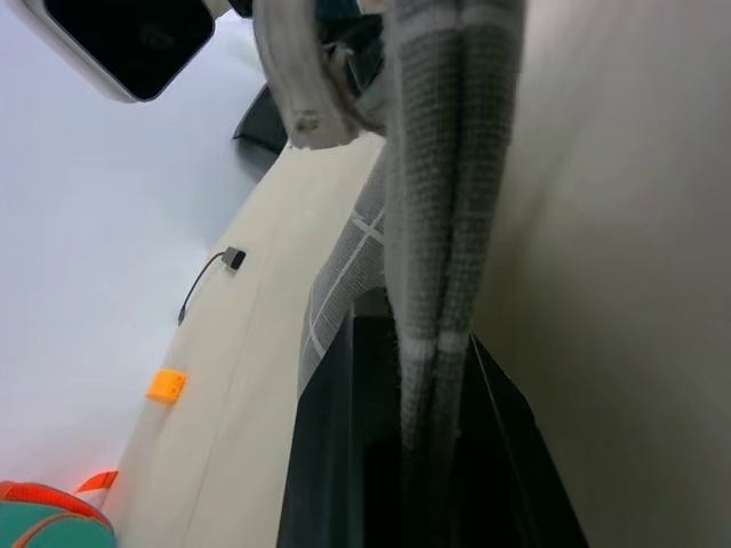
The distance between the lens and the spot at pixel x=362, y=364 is 6 centimeters.
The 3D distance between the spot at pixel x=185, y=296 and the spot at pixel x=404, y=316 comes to 79 centimeters.
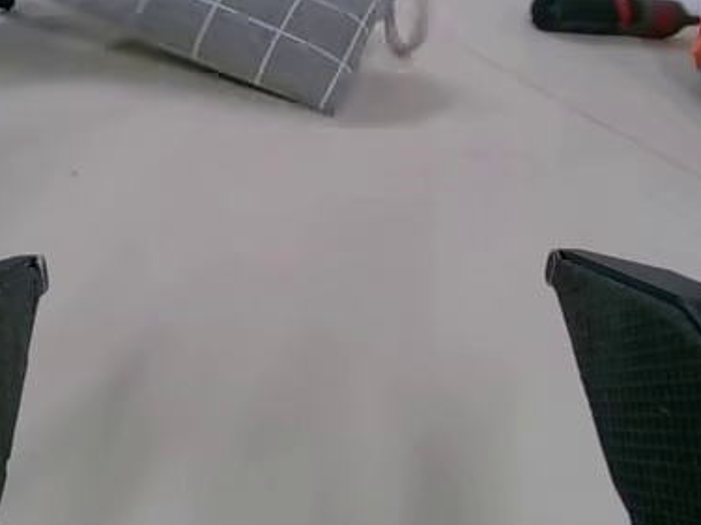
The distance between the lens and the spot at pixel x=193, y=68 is 46 centimeters.
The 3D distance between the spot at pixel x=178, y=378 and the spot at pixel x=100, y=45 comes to 33 centimeters.
